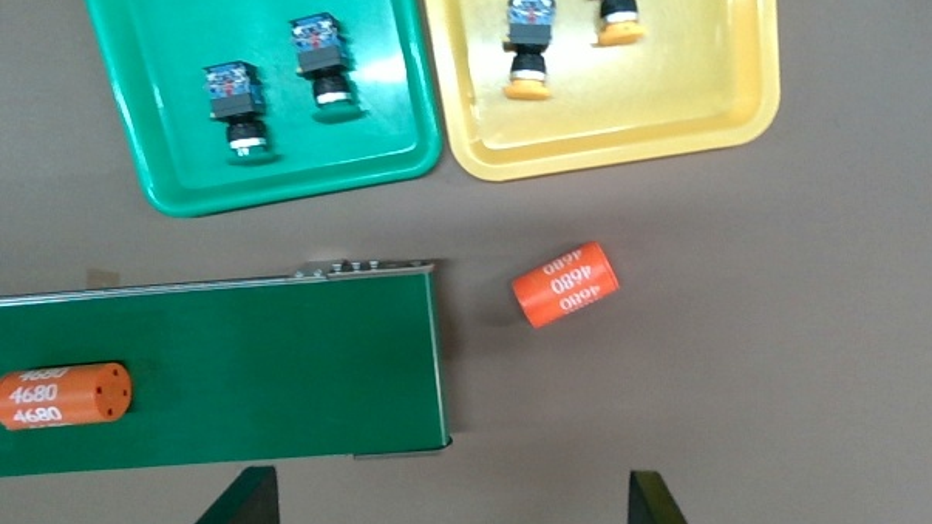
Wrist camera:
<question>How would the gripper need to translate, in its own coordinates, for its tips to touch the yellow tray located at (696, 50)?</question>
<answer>18cm right, then 20cm up, then 35cm forward</answer>
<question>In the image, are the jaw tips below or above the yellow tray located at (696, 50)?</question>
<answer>below</answer>
